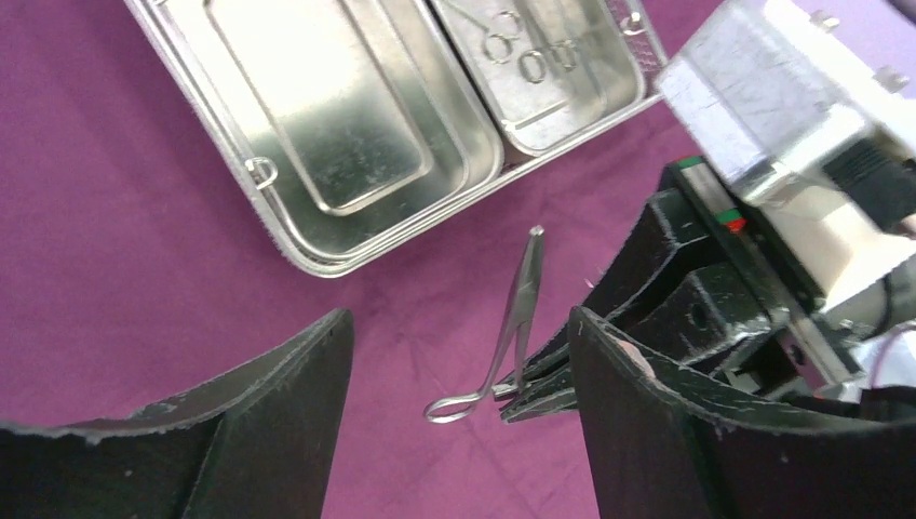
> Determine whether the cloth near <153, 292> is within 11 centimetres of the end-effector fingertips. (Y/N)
N
